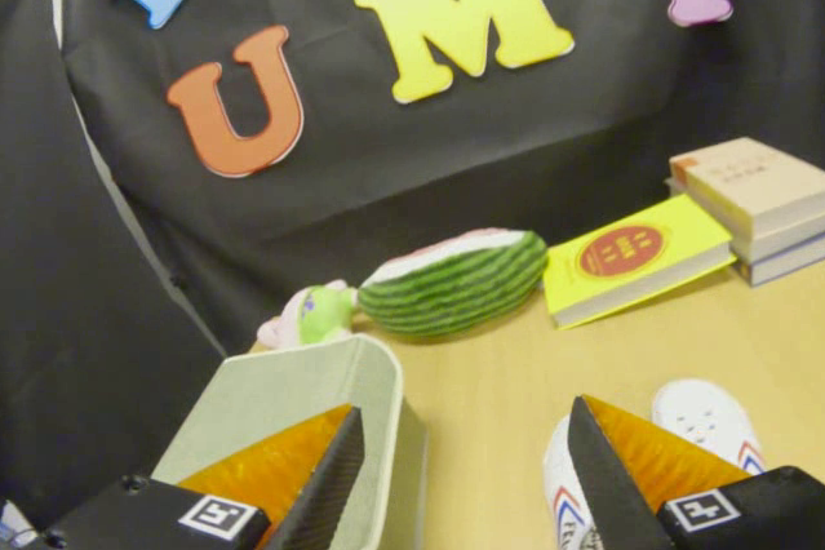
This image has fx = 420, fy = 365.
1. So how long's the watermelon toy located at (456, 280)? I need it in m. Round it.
0.29
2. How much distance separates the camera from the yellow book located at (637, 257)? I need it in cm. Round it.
56
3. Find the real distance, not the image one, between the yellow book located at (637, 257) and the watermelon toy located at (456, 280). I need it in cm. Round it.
26
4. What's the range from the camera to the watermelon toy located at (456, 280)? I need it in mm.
568
